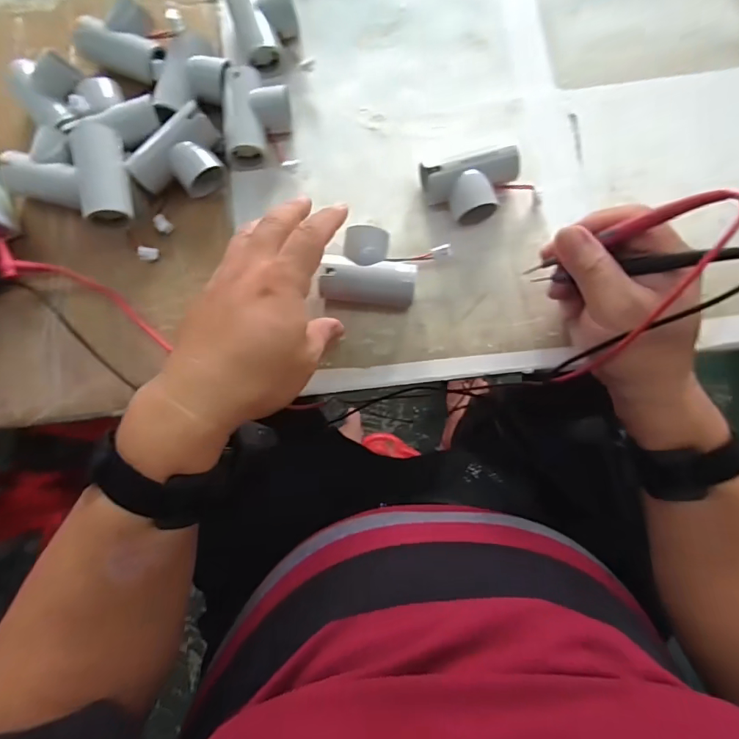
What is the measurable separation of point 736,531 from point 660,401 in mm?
91

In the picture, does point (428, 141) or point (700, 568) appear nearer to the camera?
point (700, 568)

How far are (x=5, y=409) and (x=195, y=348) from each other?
8.53 inches

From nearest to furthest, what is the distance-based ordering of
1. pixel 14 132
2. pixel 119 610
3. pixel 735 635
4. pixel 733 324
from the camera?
pixel 119 610, pixel 735 635, pixel 733 324, pixel 14 132

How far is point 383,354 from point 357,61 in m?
0.268

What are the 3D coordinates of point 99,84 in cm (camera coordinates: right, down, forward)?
(-22.5, -23.8, 36.4)

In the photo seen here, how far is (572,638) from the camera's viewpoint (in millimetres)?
253

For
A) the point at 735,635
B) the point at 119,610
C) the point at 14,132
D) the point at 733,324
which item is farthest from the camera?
the point at 14,132

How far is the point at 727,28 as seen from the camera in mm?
393

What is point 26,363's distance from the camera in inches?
14.24

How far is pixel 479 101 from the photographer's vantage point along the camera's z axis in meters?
0.386

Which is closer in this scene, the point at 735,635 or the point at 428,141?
the point at 735,635

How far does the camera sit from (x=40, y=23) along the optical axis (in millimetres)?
410

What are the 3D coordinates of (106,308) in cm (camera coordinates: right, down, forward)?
(-21.7, -5.1, 36.5)

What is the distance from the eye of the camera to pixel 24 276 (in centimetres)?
36.0

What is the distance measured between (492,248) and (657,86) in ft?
0.707

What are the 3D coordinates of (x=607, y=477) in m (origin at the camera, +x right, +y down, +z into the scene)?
(0.178, 0.080, 0.342)

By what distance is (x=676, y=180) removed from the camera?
1.212 feet

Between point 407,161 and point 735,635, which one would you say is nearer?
point 735,635

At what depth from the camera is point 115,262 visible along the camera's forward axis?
0.369m

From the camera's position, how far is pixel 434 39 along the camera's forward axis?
395mm

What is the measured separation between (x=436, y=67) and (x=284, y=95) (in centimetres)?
14.1

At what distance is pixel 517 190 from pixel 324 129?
0.176 metres
